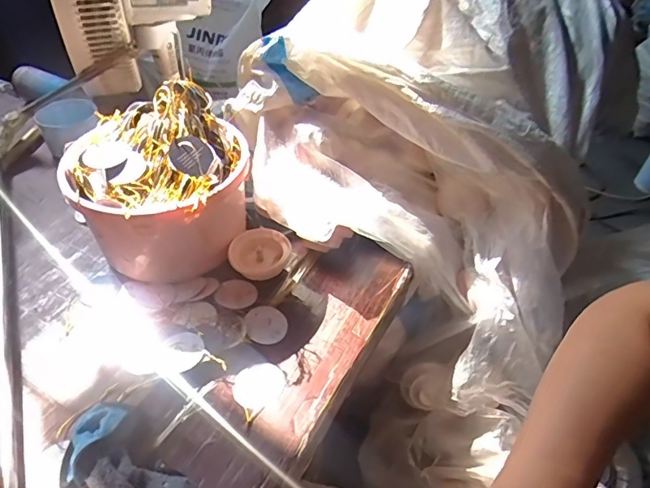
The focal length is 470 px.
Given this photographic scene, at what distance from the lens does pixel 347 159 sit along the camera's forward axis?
2.459ft

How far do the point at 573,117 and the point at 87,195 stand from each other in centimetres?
64.8

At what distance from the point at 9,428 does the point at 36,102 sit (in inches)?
22.58

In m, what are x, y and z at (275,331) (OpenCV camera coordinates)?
(-0.059, 0.104, 0.564)

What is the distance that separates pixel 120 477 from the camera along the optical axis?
398 mm

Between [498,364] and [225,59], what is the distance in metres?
1.612

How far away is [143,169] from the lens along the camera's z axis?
1.865 ft

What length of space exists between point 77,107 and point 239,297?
0.507 meters

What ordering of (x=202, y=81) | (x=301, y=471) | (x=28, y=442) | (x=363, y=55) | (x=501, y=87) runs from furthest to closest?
(x=202, y=81) → (x=363, y=55) → (x=501, y=87) → (x=301, y=471) → (x=28, y=442)

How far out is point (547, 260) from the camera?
0.635 meters

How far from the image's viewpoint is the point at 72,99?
0.824m

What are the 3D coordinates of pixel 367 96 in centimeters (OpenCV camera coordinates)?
(6.1, -21.3, 68.2)

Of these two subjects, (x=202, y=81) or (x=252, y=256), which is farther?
(x=202, y=81)

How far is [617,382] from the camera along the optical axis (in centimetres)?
33.6

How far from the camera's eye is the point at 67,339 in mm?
548

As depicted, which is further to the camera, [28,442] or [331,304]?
[331,304]

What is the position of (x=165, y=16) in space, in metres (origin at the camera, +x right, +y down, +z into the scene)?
(-0.291, -0.415, 0.867)

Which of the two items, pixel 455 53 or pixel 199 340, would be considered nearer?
pixel 199 340

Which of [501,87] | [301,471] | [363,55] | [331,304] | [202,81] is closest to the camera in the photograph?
[301,471]

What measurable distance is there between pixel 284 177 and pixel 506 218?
0.317m

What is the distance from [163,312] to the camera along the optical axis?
564 mm

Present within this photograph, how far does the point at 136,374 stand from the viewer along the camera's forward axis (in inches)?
20.34

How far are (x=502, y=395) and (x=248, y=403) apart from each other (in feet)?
1.119
